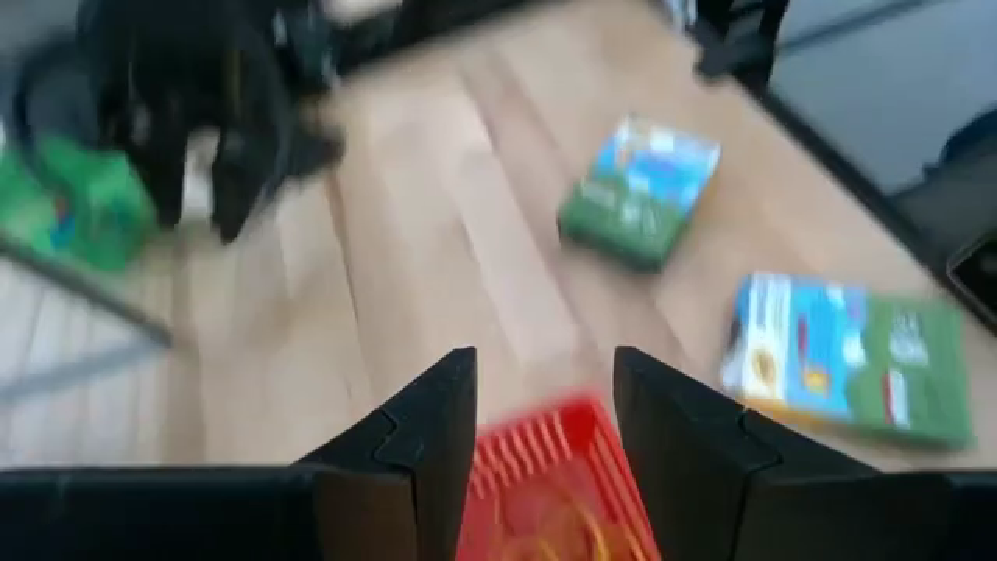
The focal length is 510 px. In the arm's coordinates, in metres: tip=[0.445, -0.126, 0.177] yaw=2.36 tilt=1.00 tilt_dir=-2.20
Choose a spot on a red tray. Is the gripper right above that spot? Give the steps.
Red tray: pixel (555, 508)
Going straight down, the gripper lands at: (606, 527)
Error right in the picture ≈ -0.025 m
Error up in the picture ≈ 0.010 m
Picture right, in the arm's axes = (cos(yaw), sin(yaw)) = (cos(2.36), sin(2.36)) = (-0.710, 0.704)
Picture up, in the arm's axes = (-sin(yaw), cos(yaw)) = (-0.704, -0.710)
Move = error right · picture right + error up · picture up = -0.025 · (-0.710, 0.704) + 0.010 · (-0.704, -0.710) = (0.011, -0.025) m
New position = tip + move = (0.445, -0.126) + (0.011, -0.025) = (0.456, -0.151) m
Length of the move = √(0.011² + (-0.025)²) = 0.027 m
Lined up (within 0.02 m)? 0.027 ≥ 0.02, so no
